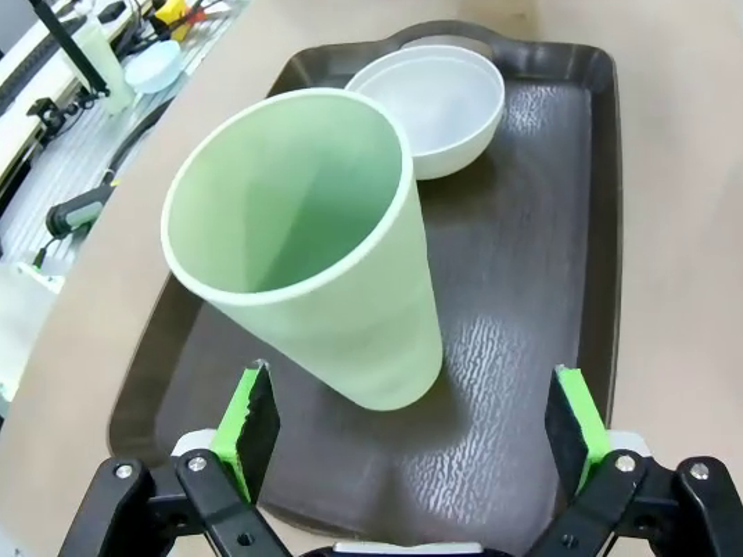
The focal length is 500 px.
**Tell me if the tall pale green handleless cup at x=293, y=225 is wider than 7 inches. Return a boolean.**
false

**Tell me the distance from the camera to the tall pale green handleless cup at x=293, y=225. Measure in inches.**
approximately 8.9 inches

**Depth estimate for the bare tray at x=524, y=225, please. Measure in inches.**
approximately 12.5 inches

